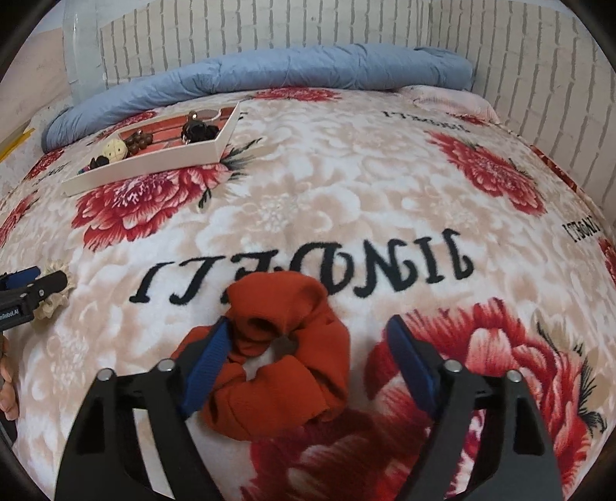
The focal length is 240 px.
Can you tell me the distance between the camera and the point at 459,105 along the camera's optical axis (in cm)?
60.8

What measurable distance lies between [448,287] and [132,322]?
0.237 metres

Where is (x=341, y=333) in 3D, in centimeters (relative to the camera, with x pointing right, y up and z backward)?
(1.6, -4.0, -11.2)

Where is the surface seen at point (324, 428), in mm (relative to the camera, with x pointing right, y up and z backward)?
(8, -89, -96)

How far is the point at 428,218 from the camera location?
214 mm

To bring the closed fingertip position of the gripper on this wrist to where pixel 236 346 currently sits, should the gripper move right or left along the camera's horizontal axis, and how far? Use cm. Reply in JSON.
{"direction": "left", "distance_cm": 4.0}

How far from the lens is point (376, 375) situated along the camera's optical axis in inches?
4.56

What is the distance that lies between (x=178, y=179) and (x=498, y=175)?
0.524 m

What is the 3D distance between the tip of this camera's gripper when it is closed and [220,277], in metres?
0.076

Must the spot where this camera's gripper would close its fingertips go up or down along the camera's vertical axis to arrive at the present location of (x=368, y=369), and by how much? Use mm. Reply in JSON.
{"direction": "down", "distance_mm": 29}

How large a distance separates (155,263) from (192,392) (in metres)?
0.148

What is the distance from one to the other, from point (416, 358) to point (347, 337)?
0.139 feet

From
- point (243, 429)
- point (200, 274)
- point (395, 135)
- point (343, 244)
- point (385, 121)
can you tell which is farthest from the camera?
point (385, 121)

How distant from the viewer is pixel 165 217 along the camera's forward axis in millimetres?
215

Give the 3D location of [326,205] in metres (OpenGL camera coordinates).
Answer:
(0.017, 0.045, -0.220)

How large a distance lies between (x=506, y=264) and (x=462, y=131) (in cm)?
50.2

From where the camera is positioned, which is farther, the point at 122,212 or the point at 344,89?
the point at 344,89

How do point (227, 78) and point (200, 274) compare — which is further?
point (227, 78)

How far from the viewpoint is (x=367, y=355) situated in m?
0.125

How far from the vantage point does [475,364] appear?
112mm

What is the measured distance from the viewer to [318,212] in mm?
213

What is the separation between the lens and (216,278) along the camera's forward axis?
0.162m

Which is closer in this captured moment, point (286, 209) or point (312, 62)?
point (286, 209)

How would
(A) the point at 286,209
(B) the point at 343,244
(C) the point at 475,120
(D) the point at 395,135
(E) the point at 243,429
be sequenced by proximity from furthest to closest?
1. (C) the point at 475,120
2. (D) the point at 395,135
3. (A) the point at 286,209
4. (B) the point at 343,244
5. (E) the point at 243,429

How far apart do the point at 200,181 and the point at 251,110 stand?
0.309m

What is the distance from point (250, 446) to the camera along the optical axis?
0.286 ft

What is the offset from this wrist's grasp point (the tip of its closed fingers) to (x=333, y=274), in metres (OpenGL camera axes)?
(0.016, 0.022, -0.035)
